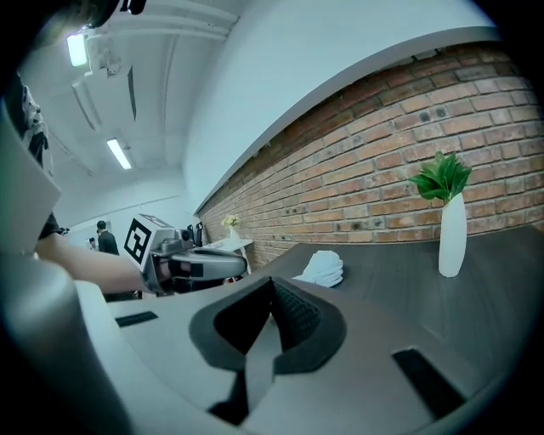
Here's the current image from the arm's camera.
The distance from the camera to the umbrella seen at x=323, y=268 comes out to thirty-five centimetres.
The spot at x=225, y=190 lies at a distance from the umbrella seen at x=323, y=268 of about one hundred forty-five centimetres.
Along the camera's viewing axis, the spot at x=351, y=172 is forty-nine centimetres out.
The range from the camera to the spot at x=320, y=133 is fifty-four centimetres.
